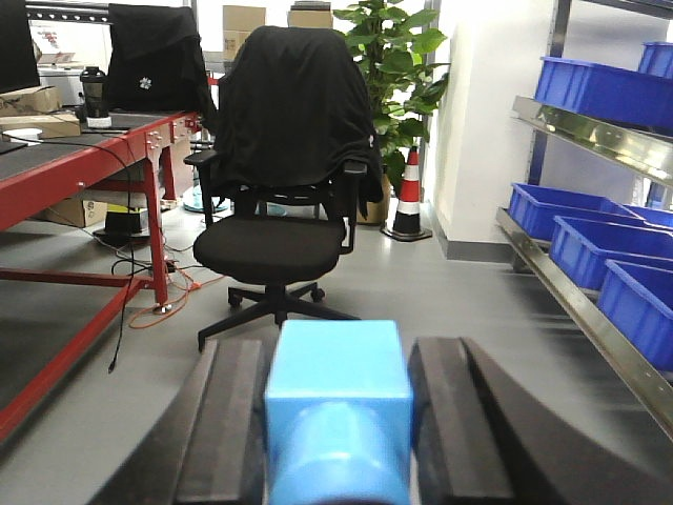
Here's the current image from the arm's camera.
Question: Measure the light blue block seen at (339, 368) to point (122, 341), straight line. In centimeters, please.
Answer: Estimated: 206.7 centimeters.

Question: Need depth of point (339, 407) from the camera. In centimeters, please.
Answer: Looks like 8.9 centimeters.

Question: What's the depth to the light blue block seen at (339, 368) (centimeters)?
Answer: The light blue block seen at (339, 368) sits about 9.6 centimeters away.

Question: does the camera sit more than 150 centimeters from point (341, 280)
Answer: Yes

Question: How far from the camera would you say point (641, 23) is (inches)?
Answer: I'd say 89.6 inches.

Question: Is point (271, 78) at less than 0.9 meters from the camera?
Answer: No

